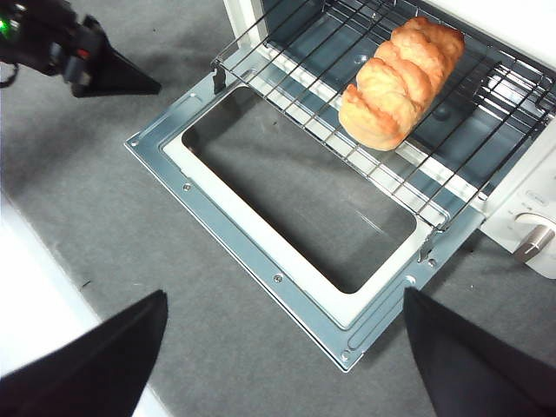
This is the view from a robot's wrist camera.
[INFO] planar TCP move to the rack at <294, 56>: Right: 10 millimeters; up: 71 millimeters
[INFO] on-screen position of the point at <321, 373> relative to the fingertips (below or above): Below
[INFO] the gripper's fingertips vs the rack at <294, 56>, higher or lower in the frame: Lower
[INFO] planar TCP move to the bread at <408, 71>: Right: 85 millimeters; up: 61 millimeters
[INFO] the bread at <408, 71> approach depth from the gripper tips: 184 millimeters
